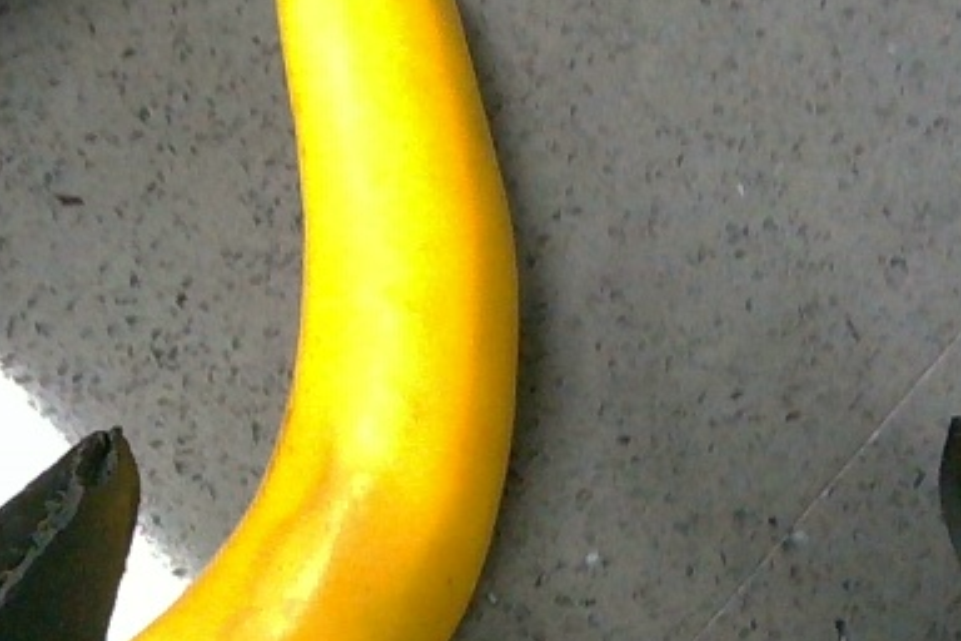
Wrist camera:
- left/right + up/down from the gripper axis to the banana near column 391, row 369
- 1.4 cm left and 3.1 cm down
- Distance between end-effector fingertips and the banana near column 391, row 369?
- 6.3 cm
